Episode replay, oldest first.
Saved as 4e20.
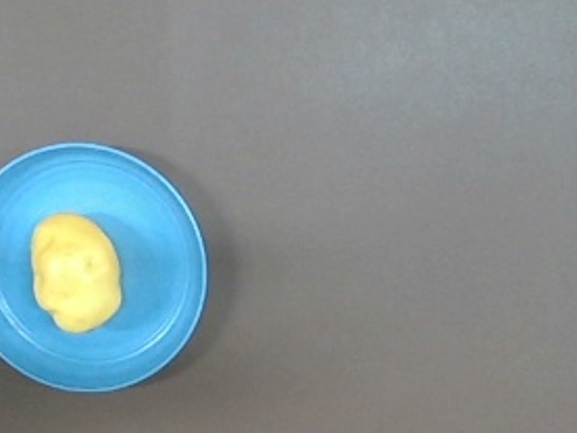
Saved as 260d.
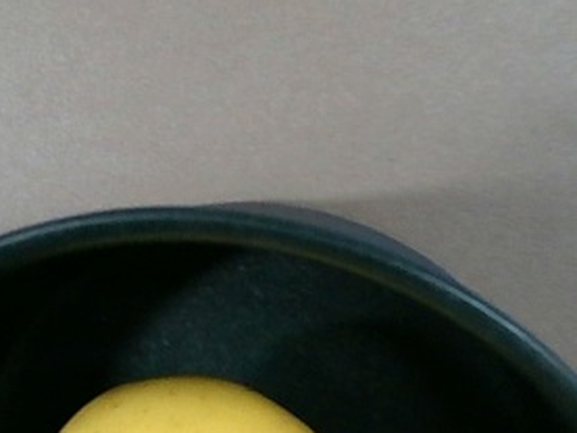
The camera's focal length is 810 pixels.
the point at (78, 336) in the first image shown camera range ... 642mm.
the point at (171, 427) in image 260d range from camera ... 151mm.
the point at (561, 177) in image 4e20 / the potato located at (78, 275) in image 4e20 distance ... 371mm.
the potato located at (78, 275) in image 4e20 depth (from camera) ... 591mm.
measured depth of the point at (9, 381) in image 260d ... 216mm.
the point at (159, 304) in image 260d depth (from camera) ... 221mm.
